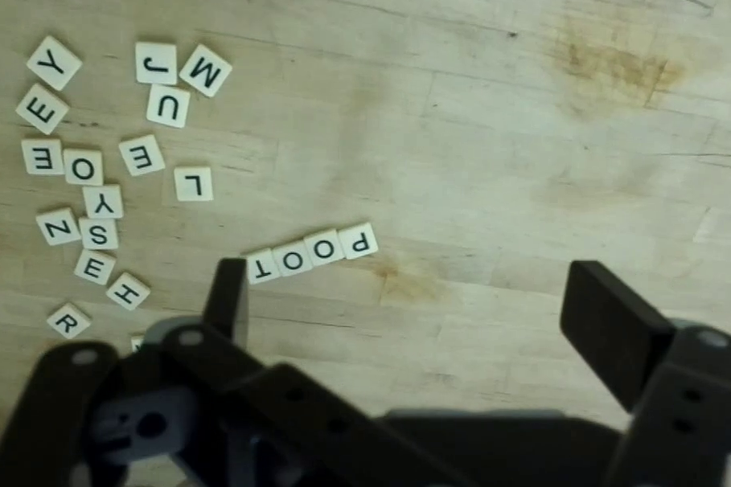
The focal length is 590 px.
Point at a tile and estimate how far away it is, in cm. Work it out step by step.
Location: (53, 63)
Edge pixels: (42, 78), (66, 47)
Span in pixels = sqrt((66 - 42)^2 + (78 - 47)^2) = 39 px
Actual span: about 1.9 cm
Distance = focal length * actual span / span in pixels = 590 * 1.9 / 39 = 28.7 cm
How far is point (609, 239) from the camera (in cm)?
32.9
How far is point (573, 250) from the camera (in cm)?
33.2
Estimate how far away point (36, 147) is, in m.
0.291
